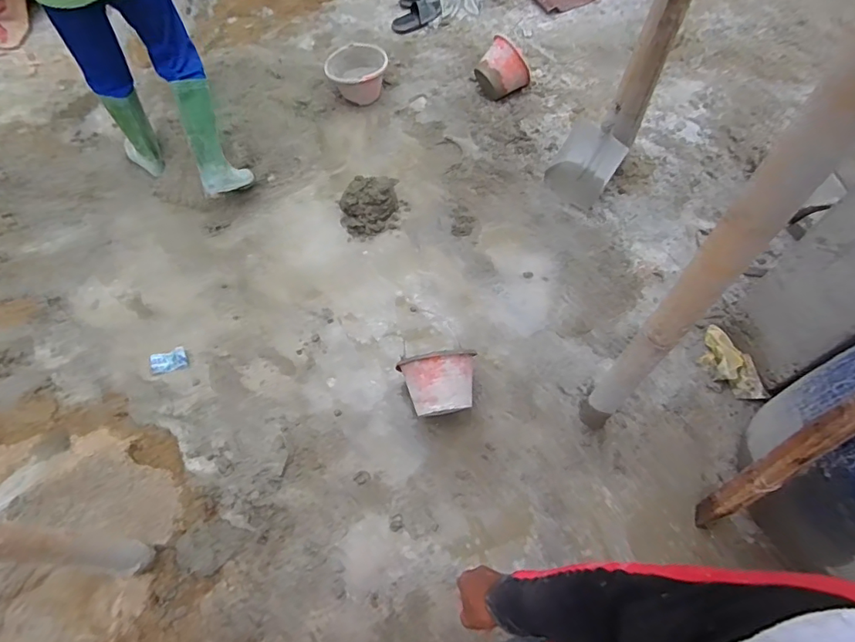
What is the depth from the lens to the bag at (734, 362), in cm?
157.4
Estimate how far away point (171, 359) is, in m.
1.58
